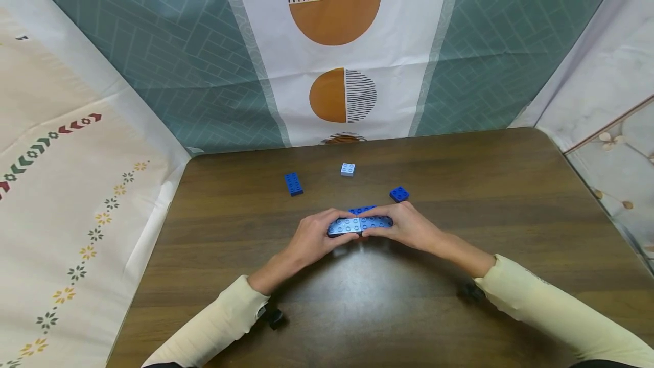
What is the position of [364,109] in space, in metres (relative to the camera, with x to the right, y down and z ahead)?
(0.081, -0.198, 0.575)

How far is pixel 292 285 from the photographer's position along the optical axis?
49.1 cm

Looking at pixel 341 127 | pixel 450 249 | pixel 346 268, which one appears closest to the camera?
pixel 450 249

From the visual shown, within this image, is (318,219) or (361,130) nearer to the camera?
(318,219)

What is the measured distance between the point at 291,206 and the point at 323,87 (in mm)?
314

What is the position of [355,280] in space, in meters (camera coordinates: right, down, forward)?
(0.051, 0.212, 0.482)

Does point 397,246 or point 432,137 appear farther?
point 432,137

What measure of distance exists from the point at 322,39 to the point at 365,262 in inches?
19.31

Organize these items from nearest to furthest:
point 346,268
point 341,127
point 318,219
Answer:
point 318,219, point 346,268, point 341,127

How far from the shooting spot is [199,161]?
28.52 inches

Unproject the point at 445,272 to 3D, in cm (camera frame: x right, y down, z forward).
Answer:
(22.5, 19.0, 47.2)

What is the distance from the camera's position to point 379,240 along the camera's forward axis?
1.711 feet

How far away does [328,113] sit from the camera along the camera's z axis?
0.58 meters

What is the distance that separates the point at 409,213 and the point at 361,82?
325mm

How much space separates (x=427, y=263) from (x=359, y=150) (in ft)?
1.18

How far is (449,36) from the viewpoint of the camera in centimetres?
45.6

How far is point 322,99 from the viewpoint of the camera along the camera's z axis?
1.806ft

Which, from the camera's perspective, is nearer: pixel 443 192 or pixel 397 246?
pixel 397 246

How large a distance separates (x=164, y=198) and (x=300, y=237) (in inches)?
17.19

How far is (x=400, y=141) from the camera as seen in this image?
26.54 inches

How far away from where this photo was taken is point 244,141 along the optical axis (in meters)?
0.66

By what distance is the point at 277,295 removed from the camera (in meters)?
0.48

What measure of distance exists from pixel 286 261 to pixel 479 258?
0.31 metres
